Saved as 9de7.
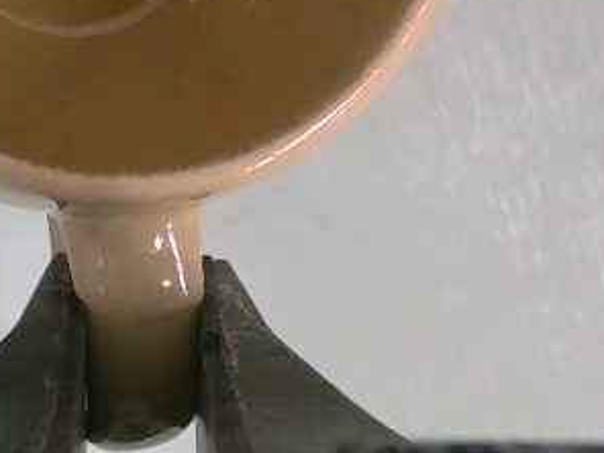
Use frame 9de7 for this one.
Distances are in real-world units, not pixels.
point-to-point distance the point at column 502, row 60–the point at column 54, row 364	0.179 m
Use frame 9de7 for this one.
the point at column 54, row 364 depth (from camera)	0.094 m
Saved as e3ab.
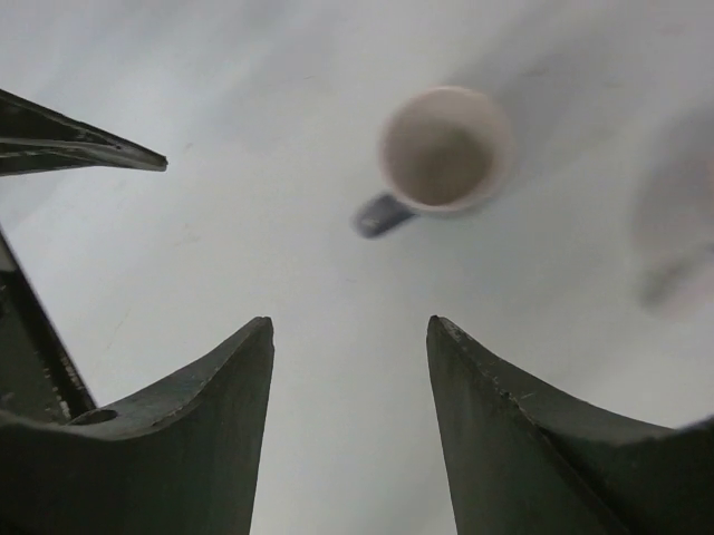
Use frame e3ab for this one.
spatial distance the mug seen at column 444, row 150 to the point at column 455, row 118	0.026 m
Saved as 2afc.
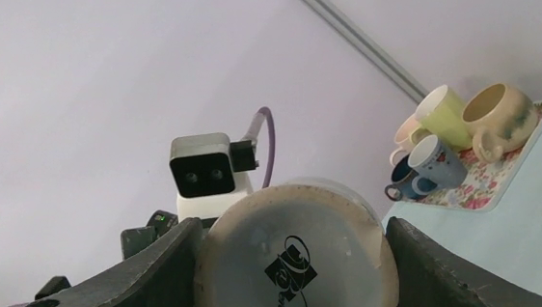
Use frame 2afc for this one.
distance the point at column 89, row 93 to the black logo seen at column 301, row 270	0.822 m
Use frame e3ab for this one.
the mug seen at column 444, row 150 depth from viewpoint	0.301 m
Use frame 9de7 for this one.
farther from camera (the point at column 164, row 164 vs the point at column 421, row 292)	The point at column 421, row 292
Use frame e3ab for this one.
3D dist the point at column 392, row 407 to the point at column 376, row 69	0.246 m
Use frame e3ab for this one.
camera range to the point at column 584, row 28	0.322 m
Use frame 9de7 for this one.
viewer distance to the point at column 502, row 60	0.243 m
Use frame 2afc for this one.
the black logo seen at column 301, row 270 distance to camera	0.121 m
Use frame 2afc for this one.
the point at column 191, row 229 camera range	0.130 m
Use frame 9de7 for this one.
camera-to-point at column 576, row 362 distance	0.275 m
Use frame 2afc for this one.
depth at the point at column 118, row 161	0.850 m
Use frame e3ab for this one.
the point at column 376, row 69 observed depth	0.358 m
